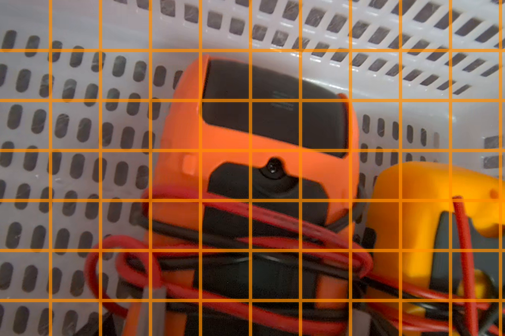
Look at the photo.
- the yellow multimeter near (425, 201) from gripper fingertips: 8.5cm.
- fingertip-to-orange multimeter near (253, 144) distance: 6.3cm.
